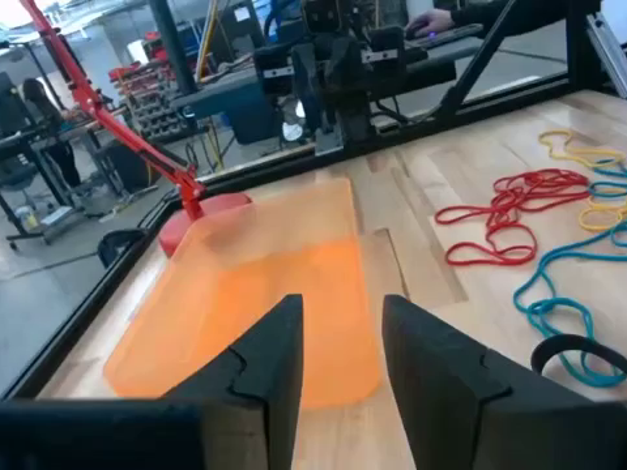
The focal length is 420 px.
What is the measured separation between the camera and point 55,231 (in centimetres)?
301.8

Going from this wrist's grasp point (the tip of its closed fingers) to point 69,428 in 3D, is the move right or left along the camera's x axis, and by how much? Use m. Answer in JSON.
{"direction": "left", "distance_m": 0.028}

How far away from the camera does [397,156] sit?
473 millimetres

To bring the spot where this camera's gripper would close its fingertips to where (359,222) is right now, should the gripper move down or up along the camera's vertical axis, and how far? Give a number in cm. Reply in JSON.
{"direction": "up", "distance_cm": 3.1}

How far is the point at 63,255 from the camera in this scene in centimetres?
259.6

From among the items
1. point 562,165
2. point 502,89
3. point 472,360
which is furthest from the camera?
point 502,89

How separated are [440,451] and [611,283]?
23.2 cm

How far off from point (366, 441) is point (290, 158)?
1.333 feet

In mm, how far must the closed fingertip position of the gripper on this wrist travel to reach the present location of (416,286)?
194

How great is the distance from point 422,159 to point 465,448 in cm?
41.1

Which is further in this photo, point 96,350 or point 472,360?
point 96,350

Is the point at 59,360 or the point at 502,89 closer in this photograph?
the point at 59,360

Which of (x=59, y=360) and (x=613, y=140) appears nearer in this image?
(x=59, y=360)

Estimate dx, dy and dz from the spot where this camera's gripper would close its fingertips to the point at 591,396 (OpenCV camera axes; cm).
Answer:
(12.2, 5.6, 8.9)

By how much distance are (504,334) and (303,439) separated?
0.126m

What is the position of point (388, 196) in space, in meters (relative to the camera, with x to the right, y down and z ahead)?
(0.071, -0.037, 0.404)

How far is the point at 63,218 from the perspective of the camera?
3.104 m

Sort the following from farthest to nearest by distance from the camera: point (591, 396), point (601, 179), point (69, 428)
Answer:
point (601, 179) → point (591, 396) → point (69, 428)

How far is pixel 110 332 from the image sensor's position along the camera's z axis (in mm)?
352

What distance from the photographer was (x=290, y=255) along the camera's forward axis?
37.1 centimetres

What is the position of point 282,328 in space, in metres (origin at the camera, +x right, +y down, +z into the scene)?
(-0.006, 0.018, 0.083)

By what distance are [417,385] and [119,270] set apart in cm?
41.6

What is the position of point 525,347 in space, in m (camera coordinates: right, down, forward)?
(0.114, 0.061, 0.228)

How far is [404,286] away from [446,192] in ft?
0.415

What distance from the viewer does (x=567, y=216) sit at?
0.308m

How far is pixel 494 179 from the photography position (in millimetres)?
377

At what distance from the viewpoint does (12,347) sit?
74.65 inches
